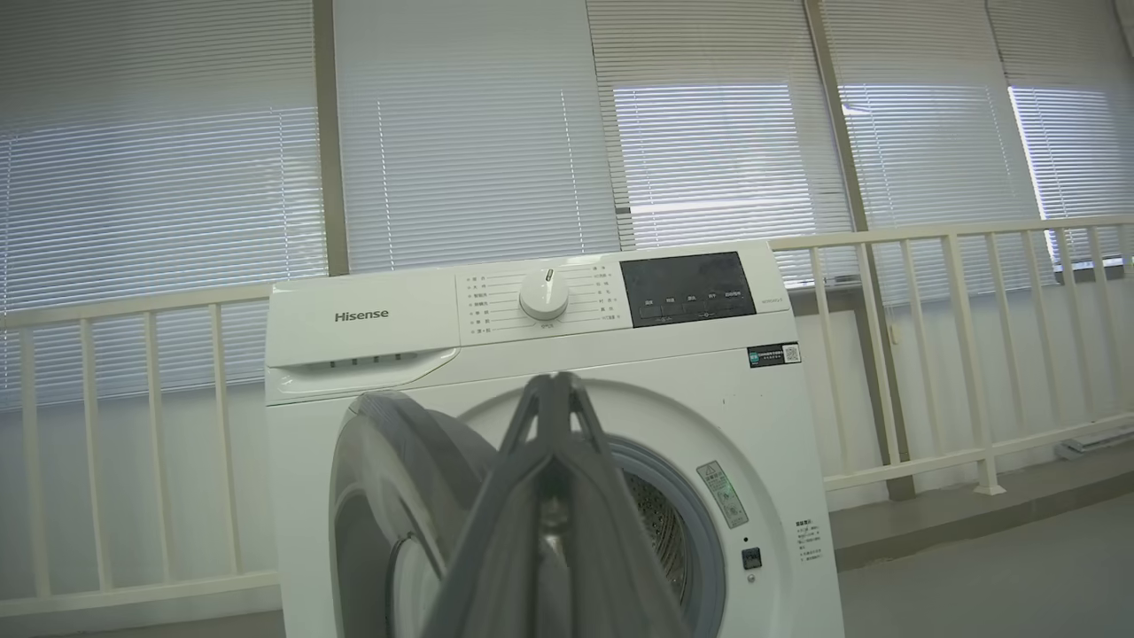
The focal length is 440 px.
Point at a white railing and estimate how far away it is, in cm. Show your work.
Position in the image: (848, 472)
Opposite edges: (952, 227), (964, 464)
Size in the image = √((964 − 952)² + (464 − 227)²) = 237 px
Physical size ≈ 67.3 cm
Depth = focal length × physical size ÷ size in the image = 440 × 67.3 ÷ 237 = 124.9 cm
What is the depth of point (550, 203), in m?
1.224
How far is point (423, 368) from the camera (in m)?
0.438
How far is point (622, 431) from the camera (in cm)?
46.8
